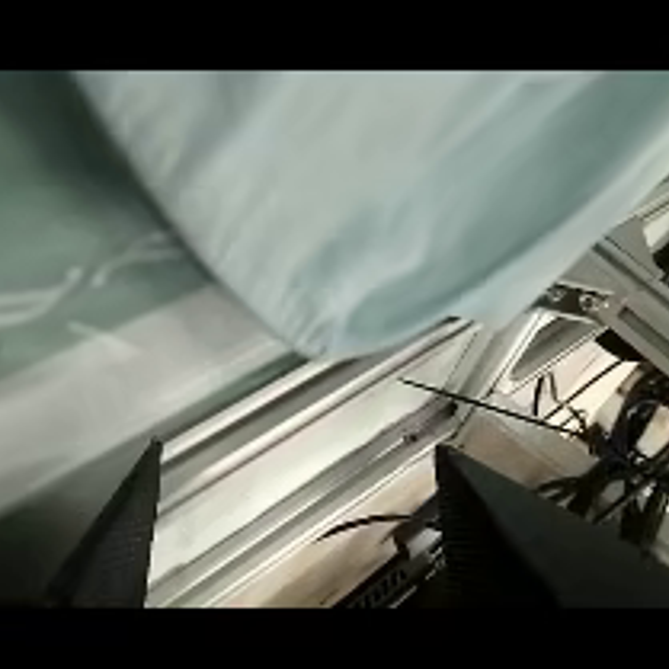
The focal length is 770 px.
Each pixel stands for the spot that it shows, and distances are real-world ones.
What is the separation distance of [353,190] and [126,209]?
68 millimetres

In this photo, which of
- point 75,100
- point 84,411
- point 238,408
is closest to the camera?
point 75,100

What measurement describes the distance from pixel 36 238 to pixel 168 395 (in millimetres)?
81

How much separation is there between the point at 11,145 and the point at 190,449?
14.3 cm

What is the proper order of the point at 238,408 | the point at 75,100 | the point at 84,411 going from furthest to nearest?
the point at 238,408 → the point at 84,411 → the point at 75,100

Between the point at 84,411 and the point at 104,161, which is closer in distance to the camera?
the point at 104,161

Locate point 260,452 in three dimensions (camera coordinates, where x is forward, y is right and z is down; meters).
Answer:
(0.289, -0.028, 0.045)

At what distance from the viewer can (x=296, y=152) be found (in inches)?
6.58

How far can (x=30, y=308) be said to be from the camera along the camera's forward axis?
0.147 m

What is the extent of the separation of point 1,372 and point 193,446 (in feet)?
0.313

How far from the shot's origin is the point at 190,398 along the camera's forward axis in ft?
0.717

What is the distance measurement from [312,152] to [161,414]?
3.45 inches

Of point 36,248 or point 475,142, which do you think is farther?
point 475,142

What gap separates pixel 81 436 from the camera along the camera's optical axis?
0.193 metres

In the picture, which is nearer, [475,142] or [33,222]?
[33,222]

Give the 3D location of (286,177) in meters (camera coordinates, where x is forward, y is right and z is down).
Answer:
(0.171, -0.011, -0.035)

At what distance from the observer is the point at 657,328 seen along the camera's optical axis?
301mm

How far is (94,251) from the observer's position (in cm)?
14.7

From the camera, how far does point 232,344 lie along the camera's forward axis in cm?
21.2

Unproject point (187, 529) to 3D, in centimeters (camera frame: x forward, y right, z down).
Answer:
(29.5, -5.7, 7.6)

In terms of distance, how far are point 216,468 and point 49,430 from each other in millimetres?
95

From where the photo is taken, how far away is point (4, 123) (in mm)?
114

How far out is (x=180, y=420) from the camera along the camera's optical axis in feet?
0.737
